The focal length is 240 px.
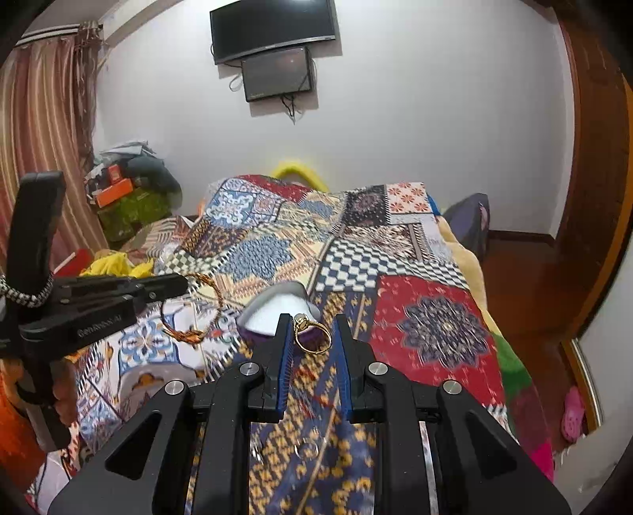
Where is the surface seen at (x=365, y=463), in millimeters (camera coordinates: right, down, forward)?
(44, 157, 139)

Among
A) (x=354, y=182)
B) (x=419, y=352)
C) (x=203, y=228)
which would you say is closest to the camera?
(x=419, y=352)

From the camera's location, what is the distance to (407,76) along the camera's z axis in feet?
3.238

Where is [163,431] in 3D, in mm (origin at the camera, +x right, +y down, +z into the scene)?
(-38, 45, 45)

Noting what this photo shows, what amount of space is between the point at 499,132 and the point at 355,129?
0.948 metres

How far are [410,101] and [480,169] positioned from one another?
24.18 inches

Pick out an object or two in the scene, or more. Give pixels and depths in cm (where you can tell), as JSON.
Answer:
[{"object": "small silvery ring", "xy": [307, 448]}, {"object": "patchwork bedspread", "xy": [435, 329], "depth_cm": 24.7}, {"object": "pale stone", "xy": [311, 333], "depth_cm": 25.2}]

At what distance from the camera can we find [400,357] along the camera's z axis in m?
0.226

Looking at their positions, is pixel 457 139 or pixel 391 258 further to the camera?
pixel 457 139

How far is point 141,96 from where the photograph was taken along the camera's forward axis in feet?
3.959

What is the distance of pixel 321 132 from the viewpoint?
1.283 m

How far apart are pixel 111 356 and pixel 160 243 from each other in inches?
36.09

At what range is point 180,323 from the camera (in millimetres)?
282

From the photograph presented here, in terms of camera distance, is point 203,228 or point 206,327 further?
point 203,228

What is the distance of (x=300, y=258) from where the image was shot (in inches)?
15.68

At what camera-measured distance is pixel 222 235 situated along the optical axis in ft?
2.008

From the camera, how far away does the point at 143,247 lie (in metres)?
1.001

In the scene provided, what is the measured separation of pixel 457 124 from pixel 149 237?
1817mm
